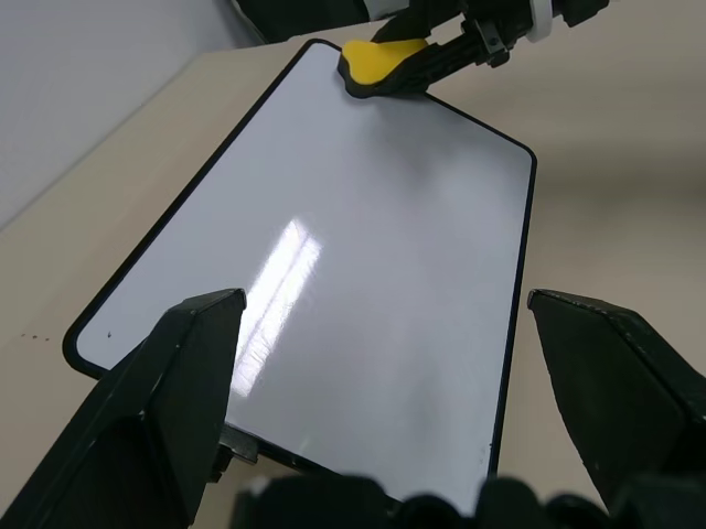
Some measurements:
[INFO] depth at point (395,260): 23.8 centimetres
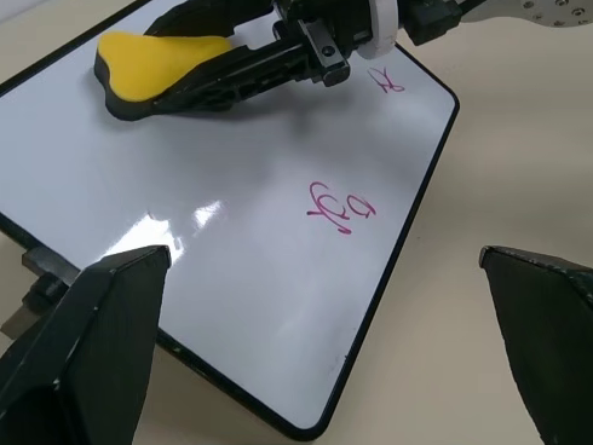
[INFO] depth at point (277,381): 19.6 centimetres
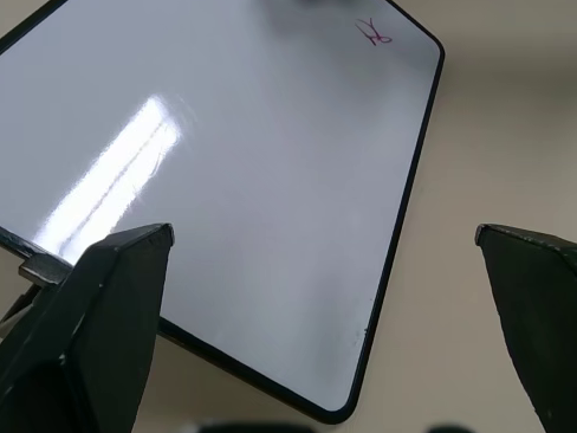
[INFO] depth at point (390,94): 28.1 centimetres
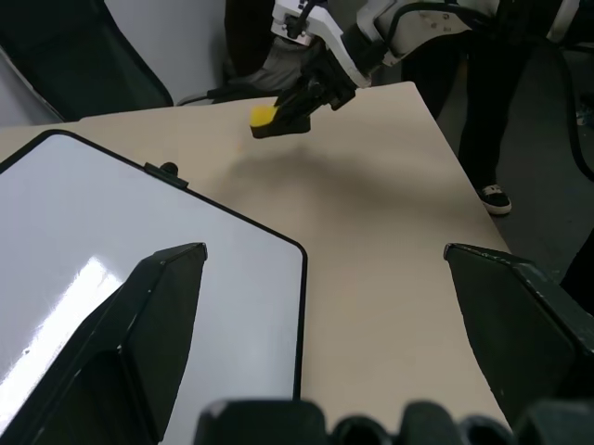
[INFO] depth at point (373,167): 43.4 centimetres
